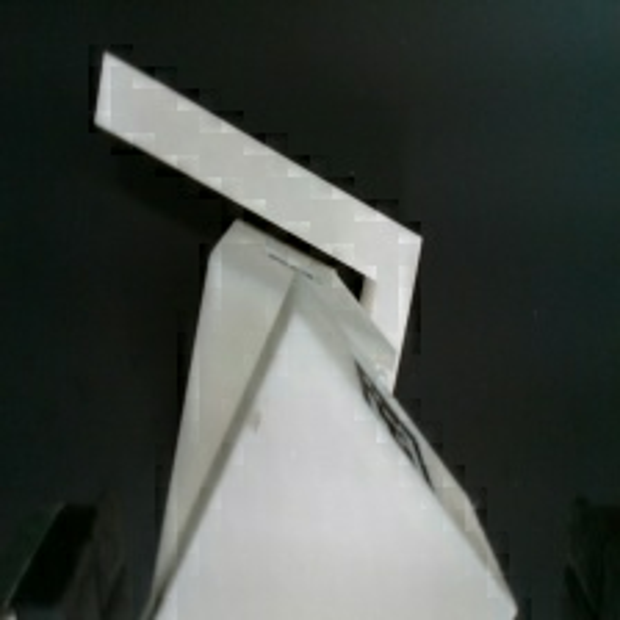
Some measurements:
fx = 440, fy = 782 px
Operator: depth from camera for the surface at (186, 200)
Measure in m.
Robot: The depth is 0.250 meters.
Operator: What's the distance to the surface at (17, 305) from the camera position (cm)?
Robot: The surface at (17, 305) sits about 24.5 centimeters away.
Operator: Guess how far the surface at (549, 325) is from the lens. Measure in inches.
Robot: Around 11.1 inches.
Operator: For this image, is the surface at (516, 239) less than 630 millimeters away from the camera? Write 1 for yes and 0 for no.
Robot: 1
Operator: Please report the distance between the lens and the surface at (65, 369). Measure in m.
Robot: Around 0.250 meters.
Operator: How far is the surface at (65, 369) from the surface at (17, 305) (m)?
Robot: My estimate is 0.032 meters.
